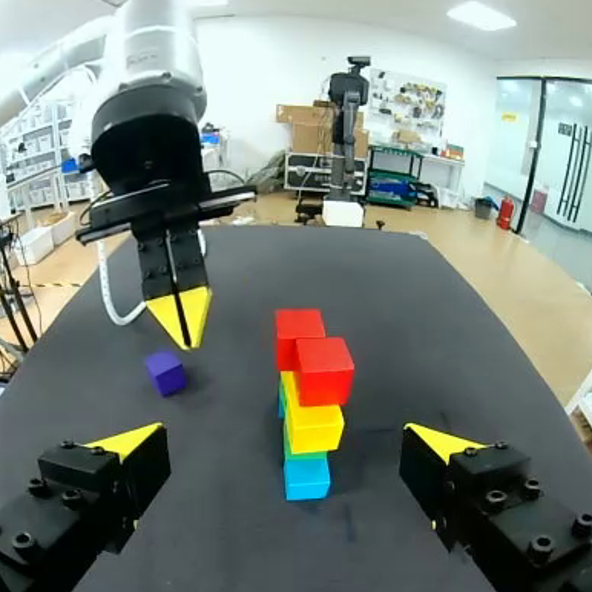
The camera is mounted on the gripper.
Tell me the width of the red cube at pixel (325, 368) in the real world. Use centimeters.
Probably around 3.3 cm.

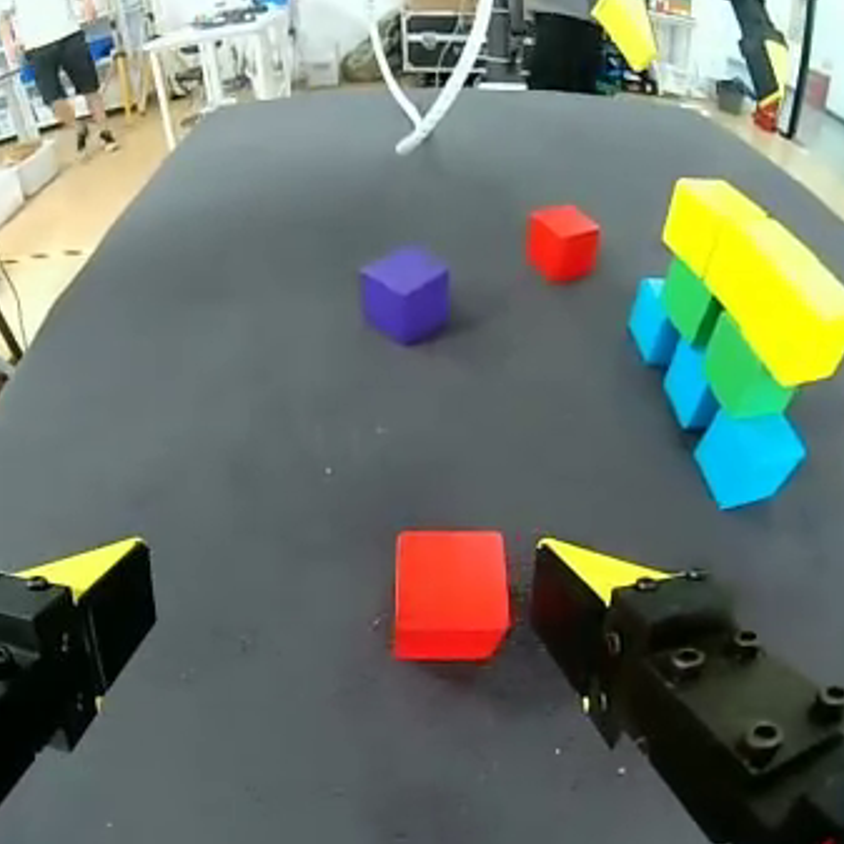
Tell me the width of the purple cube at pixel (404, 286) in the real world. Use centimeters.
Probably around 4.0 cm.

